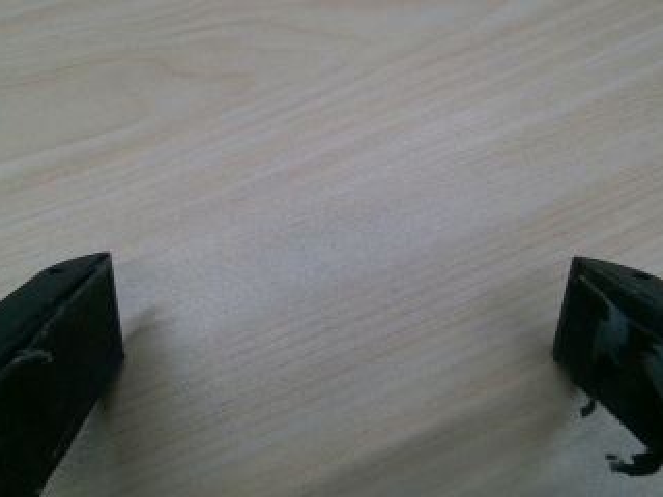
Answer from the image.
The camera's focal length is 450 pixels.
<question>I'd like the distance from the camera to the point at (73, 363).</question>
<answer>70 millimeters</answer>
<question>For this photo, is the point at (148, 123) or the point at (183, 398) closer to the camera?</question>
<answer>the point at (183, 398)</answer>
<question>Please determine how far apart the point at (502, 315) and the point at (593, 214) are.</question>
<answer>38 millimeters</answer>
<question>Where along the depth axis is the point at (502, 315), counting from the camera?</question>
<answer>108 millimeters</answer>
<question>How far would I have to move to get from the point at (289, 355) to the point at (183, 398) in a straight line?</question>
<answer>25 millimeters</answer>
